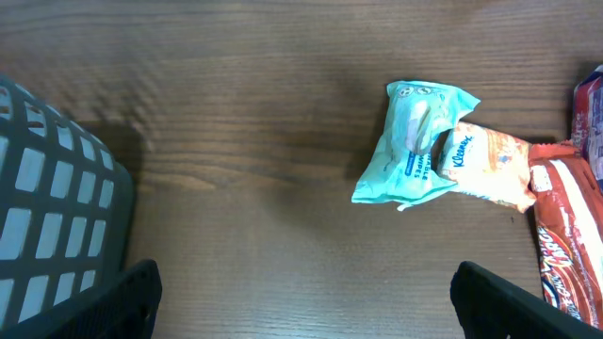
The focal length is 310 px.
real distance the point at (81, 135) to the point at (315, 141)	7 inches
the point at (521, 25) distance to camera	12 inches
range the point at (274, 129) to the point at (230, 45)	4 inches
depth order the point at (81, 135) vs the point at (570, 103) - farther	the point at (570, 103)
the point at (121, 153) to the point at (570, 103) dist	17 inches
